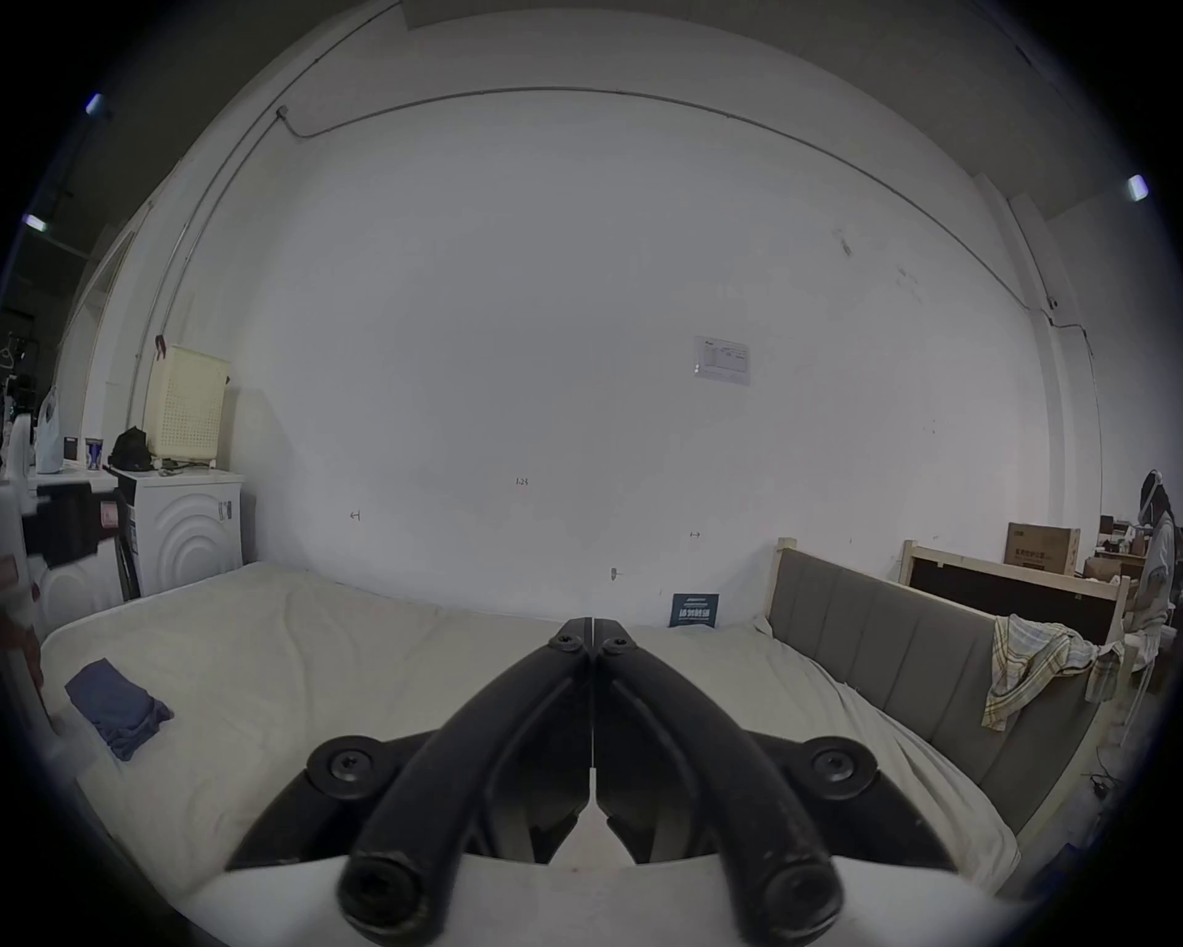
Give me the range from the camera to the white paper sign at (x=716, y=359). Roughly 119.4 cm from the viewpoint.
